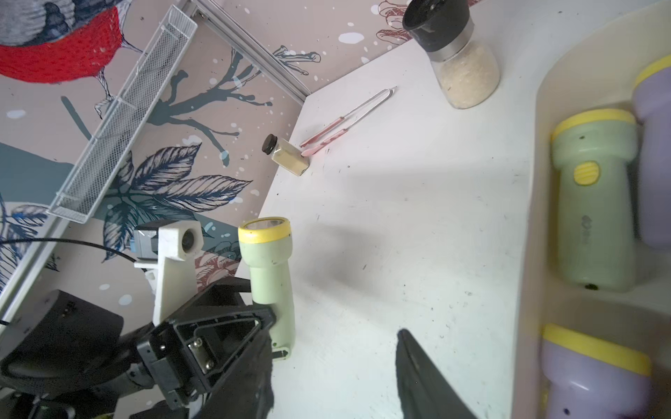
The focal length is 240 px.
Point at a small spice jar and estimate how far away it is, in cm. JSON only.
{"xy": [285, 154], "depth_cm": 52.7}
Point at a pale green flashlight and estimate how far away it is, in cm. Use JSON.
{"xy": [264, 234], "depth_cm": 19.1}
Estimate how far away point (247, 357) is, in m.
0.078
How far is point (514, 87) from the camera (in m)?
0.275
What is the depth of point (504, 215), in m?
0.234
